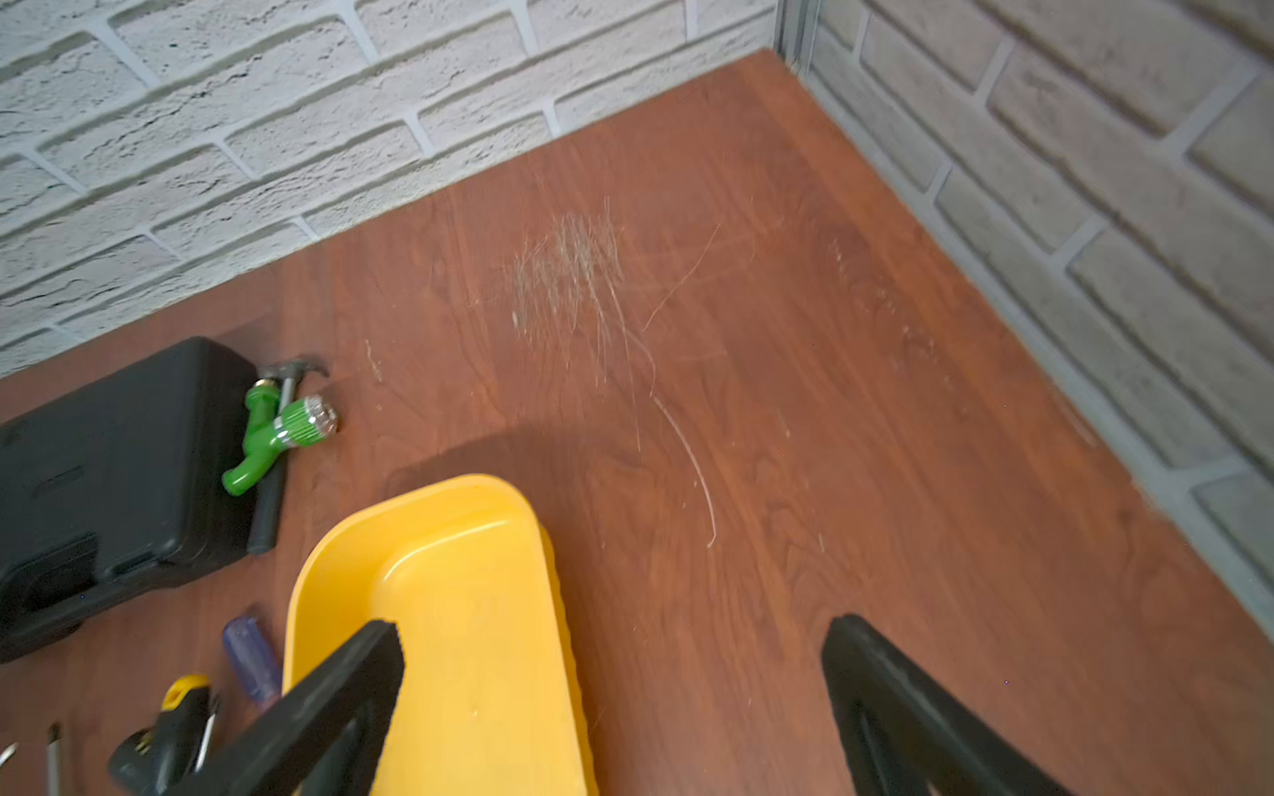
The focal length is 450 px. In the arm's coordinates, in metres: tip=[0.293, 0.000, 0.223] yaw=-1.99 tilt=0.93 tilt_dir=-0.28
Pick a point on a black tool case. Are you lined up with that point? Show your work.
Black tool case: at (121, 521)
Going straight down, the gripper lands at: (676, 631)
Offset right in the image ≈ -0.408 m
Offset up in the image ≈ 0.065 m
Image right, in the arm's axes = (cos(yaw), sin(yaw)) = (cos(-1.99), sin(-1.99)) = (-0.407, -0.913)
Image up, in the arm's axes = (-sin(yaw), cos(yaw)) = (0.913, -0.407)
Move = offset right * image right + offset up * image up = -0.408 * (-0.407, -0.913) + 0.065 * (0.913, -0.407) = (0.225, 0.346) m
Goal = tip + move = (0.293, 0.000) + (0.225, 0.346) = (0.518, 0.346) m
Length of the move = sqrt(0.225^2 + 0.346^2) = 0.413 m
Lined up (within 0.02 m)? 0.413 >= 0.02, so no
